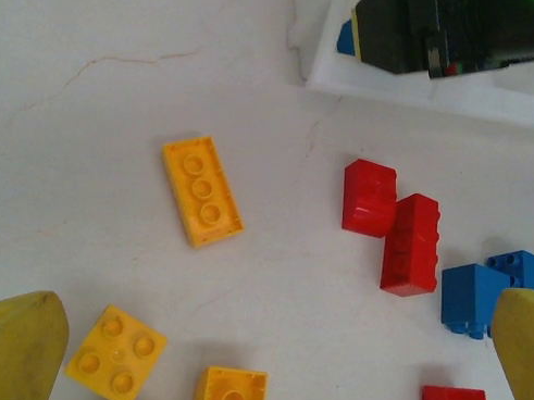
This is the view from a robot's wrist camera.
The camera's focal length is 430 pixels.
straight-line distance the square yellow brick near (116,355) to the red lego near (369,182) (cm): 18.7
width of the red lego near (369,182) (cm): 3.5
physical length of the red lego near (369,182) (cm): 5.1
